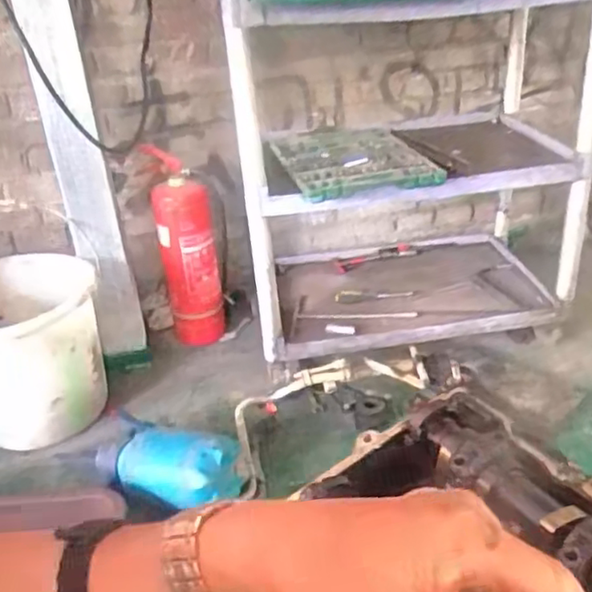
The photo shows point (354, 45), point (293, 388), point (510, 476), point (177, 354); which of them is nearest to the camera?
point (510, 476)

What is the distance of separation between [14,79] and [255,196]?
0.585 metres

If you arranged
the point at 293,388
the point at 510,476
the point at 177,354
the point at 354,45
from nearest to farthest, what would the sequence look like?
1. the point at 510,476
2. the point at 293,388
3. the point at 177,354
4. the point at 354,45

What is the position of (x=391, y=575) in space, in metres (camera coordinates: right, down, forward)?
(0.035, 0.102, 0.228)

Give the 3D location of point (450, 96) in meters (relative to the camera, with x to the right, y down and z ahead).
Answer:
(0.408, -0.525, 1.646)

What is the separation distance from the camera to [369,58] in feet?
5.320

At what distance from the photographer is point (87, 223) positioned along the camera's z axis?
1.306m

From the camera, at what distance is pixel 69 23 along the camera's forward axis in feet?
4.018

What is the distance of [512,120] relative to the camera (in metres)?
1.493

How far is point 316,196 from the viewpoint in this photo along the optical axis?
1.169 meters

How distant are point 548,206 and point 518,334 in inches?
22.06

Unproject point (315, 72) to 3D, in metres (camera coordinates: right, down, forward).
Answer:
(0.052, -0.573, 1.622)

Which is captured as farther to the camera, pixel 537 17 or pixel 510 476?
pixel 537 17

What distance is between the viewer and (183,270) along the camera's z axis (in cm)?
140.1

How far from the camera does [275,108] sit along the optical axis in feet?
5.295

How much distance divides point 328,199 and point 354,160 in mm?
138

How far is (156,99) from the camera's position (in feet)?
5.161

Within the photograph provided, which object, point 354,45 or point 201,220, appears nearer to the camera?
point 201,220

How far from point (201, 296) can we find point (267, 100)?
1.762ft

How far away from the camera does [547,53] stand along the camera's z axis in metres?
1.703

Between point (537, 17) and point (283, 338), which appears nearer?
point (283, 338)

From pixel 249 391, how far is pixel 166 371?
0.675 ft

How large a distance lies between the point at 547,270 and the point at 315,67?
93.3 centimetres
